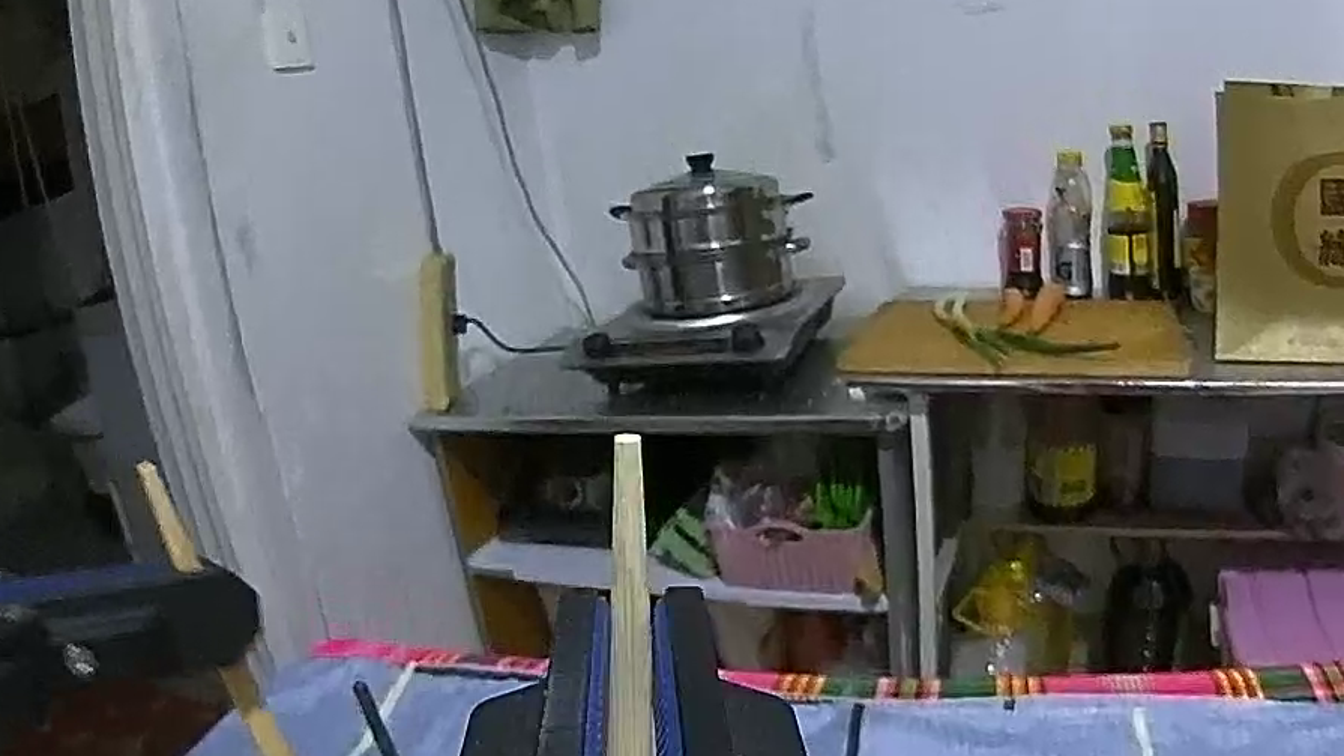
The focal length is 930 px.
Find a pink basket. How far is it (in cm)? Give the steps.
Pixel: (772, 553)
Endpoints: (714, 552), (880, 562)
Apparent span = sqrt((880 - 714)^2 + (562 - 552)^2) = 166 px
Real span ≈ 22.9 cm
Distance = focal length * real span / apparent span = 930 * 22.9 / 166 = 128.3 cm
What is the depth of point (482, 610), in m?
1.524
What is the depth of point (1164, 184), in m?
1.196
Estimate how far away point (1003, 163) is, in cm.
135.5
